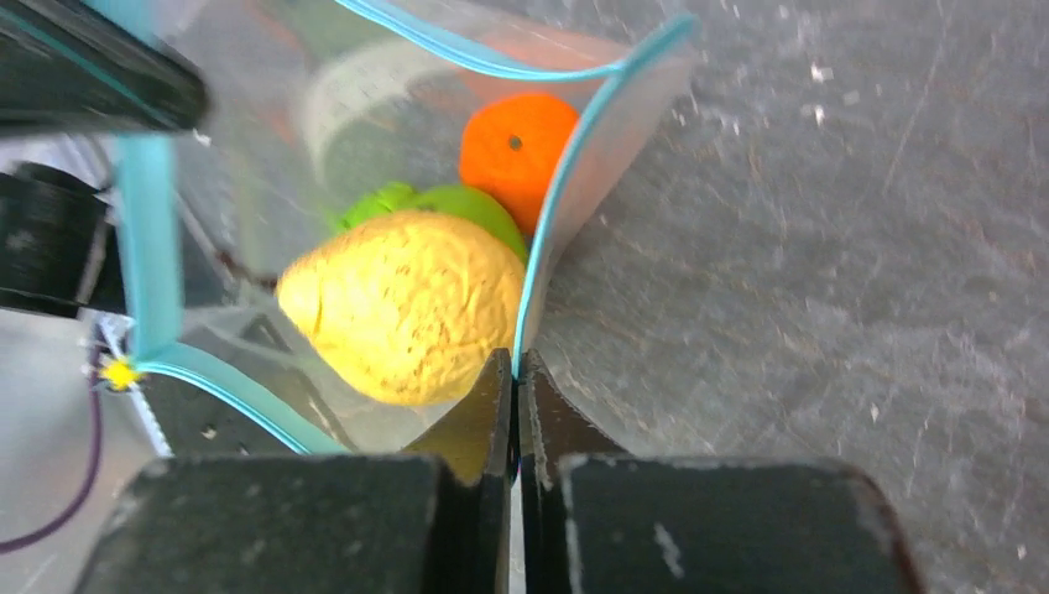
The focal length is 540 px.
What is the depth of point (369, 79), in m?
0.41
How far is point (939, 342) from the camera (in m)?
0.25
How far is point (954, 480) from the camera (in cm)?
23.5
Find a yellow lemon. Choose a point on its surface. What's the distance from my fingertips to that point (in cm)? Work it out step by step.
Where the fingertips would meet: at (516, 359), depth ≈ 15.0 cm
Yellow lemon: at (398, 297), depth ≈ 16.2 cm
Ahead = object depth − fingertip depth = 16.2 − 15.0 = 1.2 cm
Right of the fingertips ≈ -3.6 cm
Down from the fingertips ≈ -1.7 cm
Total distance = √(ahead² + right² + down²) = √(1.2² + (-3.6)² + (-1.7)²) = 4.2 cm
